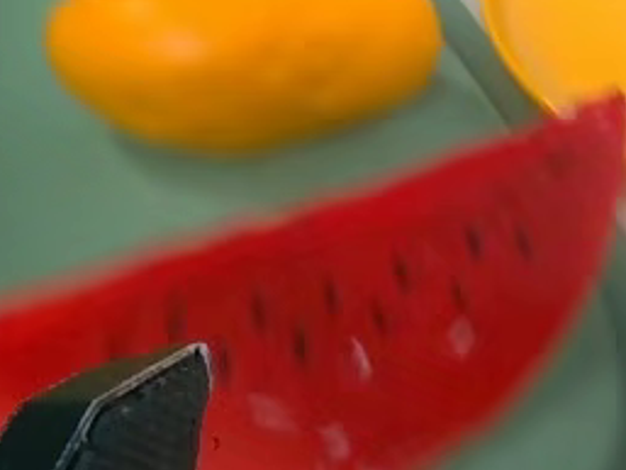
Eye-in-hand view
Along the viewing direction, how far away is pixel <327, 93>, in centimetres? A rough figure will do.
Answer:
28 cm
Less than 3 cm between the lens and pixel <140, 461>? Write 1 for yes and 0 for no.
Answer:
0
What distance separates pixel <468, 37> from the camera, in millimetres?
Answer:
351 mm
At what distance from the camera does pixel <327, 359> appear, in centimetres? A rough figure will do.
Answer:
20 cm
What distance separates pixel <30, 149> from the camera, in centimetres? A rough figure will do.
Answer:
30 cm
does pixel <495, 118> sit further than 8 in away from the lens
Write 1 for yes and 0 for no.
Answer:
1
